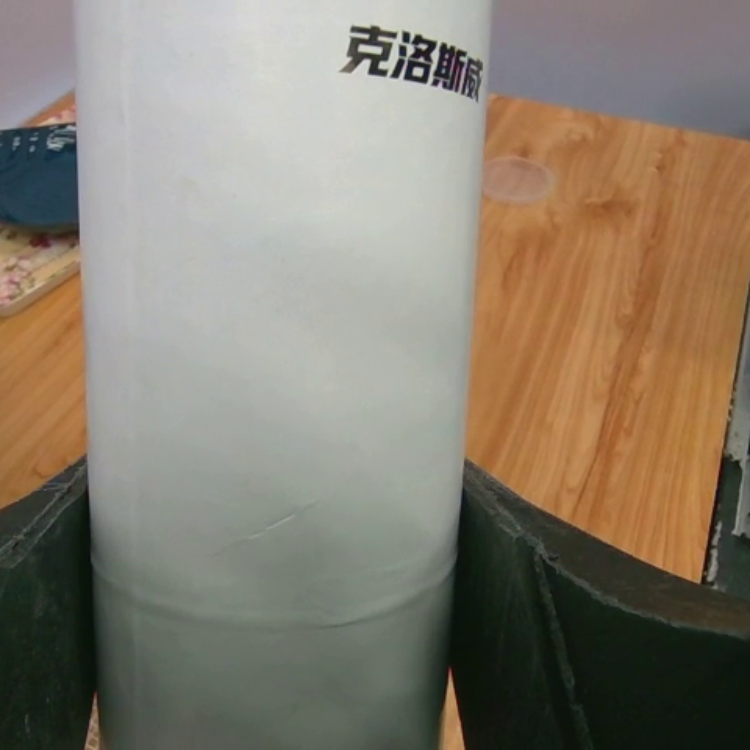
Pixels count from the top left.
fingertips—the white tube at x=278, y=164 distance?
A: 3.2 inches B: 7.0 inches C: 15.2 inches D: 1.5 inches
A
